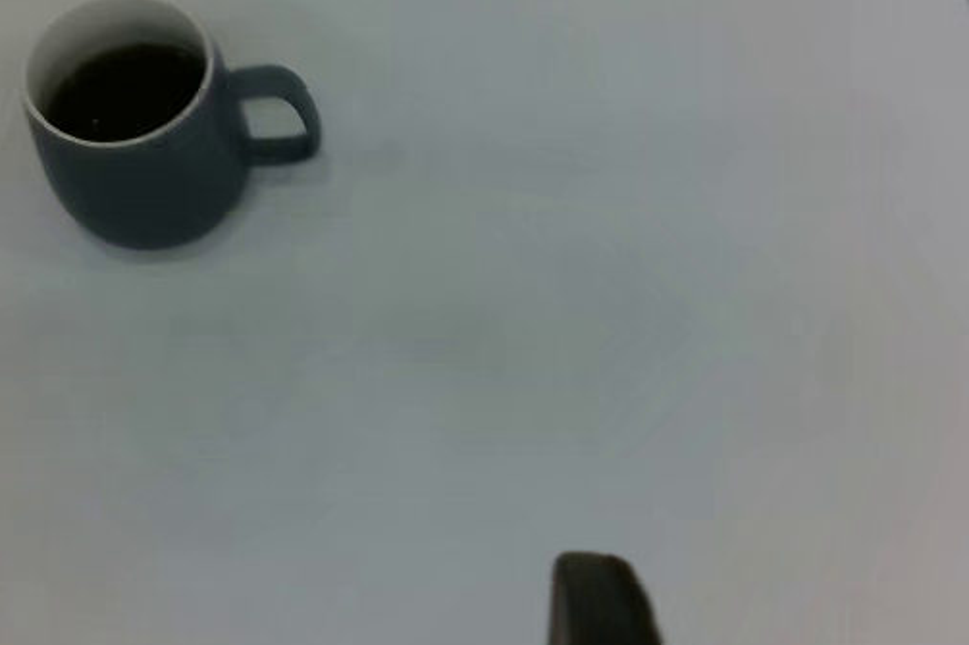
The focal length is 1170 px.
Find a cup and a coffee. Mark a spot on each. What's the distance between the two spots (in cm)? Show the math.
Cup: pixel (153, 189), depth ~ 50.2 cm
Coffee: pixel (135, 87), depth ~ 55.8 cm
Offset in the image plane ~ 5.7 cm
Depth offset = 55.8 - 50.2 = 5.6 cm
Total distance = sqrt(offset in the image plane**2 + depth offset**2) = sqrt(5.7**2 + 5.6**2) = 8.0 cm
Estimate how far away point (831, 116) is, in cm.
55.4
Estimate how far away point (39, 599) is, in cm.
47.1
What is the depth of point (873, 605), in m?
0.465
